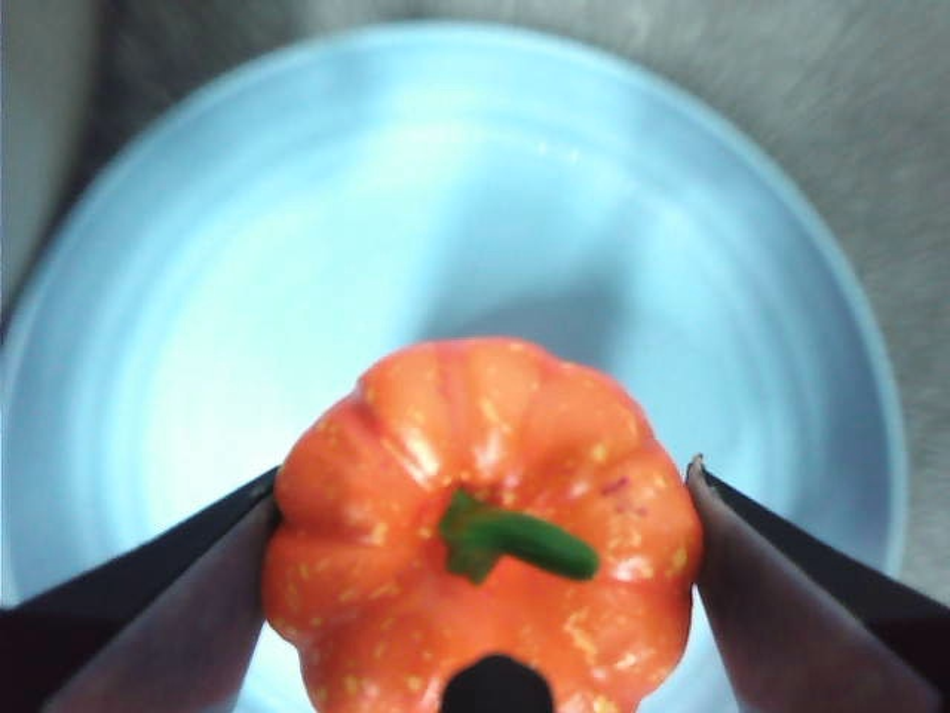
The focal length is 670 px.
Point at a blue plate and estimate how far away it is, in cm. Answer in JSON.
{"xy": [374, 192], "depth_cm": 16.8}
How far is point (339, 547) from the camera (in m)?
0.109
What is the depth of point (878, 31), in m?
0.170
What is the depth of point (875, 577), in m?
0.090
